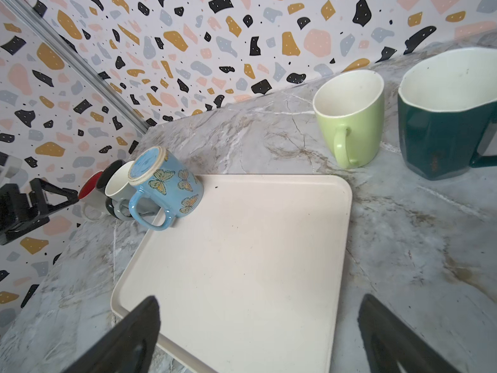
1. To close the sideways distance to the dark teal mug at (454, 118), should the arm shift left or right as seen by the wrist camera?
right
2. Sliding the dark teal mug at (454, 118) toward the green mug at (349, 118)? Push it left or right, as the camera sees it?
left
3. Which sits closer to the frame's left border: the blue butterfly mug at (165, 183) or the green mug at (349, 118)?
the blue butterfly mug
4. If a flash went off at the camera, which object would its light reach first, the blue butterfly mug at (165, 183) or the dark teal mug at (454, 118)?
the dark teal mug
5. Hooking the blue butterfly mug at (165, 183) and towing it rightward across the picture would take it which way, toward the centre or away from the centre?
toward the centre
